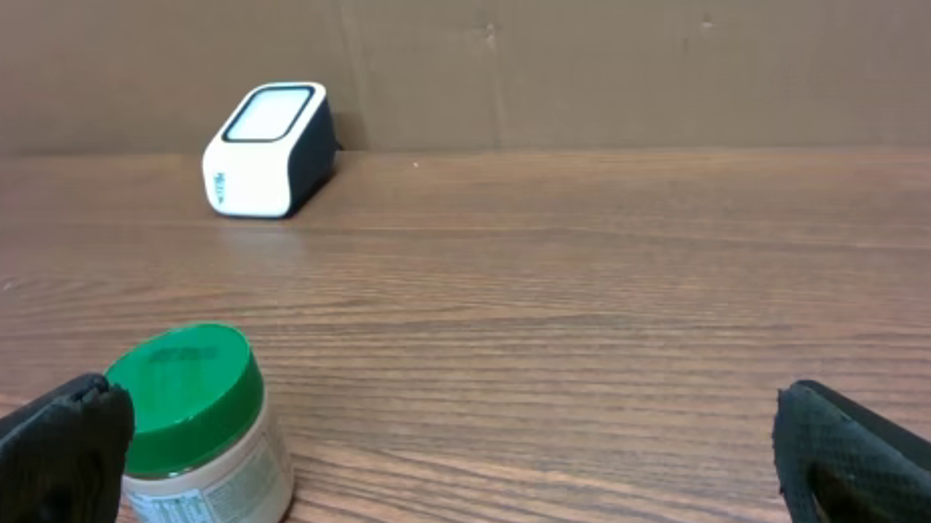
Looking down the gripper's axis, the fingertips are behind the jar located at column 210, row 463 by 11.4 centimeters.
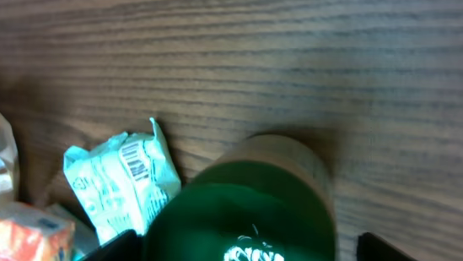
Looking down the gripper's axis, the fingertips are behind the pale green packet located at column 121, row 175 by 7.4 centimeters.
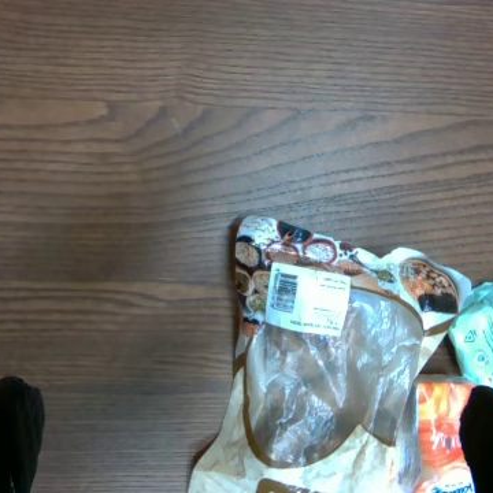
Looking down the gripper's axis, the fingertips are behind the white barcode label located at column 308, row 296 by 15.9 centimeters.
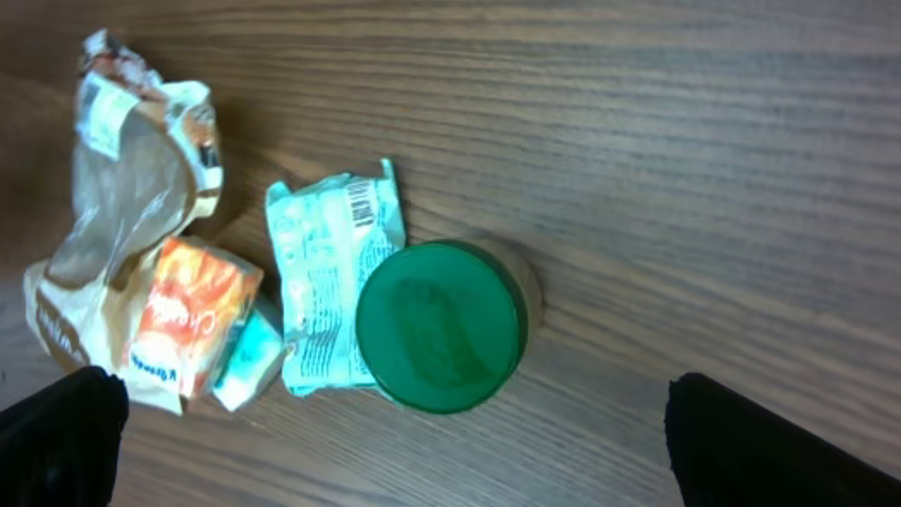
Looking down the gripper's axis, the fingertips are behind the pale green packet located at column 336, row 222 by 19.4 centimeters.
